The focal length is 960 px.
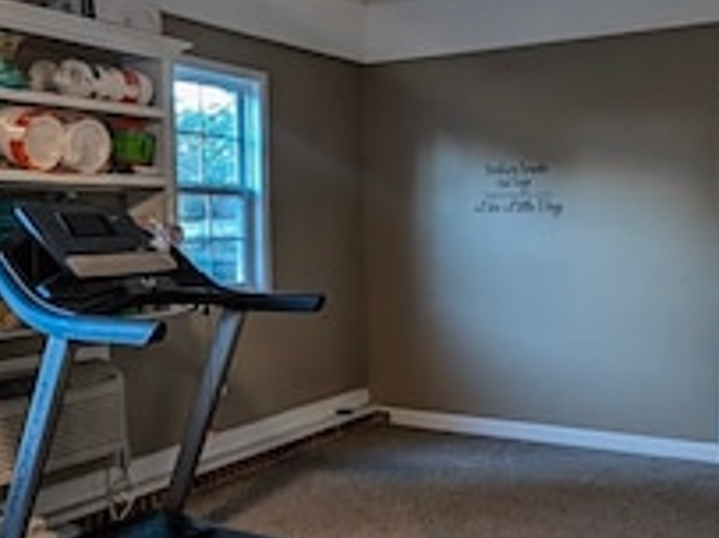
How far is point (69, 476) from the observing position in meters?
4.07

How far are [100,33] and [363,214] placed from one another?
7.94 feet

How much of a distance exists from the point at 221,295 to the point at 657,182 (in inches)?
106

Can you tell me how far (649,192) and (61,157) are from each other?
9.89 ft

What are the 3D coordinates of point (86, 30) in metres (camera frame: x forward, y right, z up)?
(3.83, -1.05, 0.92)

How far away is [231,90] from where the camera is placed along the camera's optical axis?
511 cm

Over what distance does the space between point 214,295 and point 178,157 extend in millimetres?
1462

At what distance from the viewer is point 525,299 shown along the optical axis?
18.1 ft

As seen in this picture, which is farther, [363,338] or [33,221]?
[363,338]

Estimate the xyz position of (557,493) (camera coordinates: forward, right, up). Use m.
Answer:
(4.47, 0.95, -1.07)

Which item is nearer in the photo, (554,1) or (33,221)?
(33,221)

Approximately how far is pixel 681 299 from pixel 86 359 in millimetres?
3019

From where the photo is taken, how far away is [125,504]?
4.30m

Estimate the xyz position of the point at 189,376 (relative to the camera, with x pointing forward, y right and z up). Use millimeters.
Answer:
(4783, -835, -543)

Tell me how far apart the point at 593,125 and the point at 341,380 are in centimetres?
211

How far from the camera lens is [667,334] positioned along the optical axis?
5.08m

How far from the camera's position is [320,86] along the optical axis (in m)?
5.63

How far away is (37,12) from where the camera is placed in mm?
3644

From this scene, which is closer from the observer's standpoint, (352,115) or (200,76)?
(200,76)

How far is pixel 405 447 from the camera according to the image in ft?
17.6

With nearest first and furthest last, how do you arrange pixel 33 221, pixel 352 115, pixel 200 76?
pixel 33 221 → pixel 200 76 → pixel 352 115

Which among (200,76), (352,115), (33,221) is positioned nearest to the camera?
(33,221)

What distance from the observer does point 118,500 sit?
4265 mm
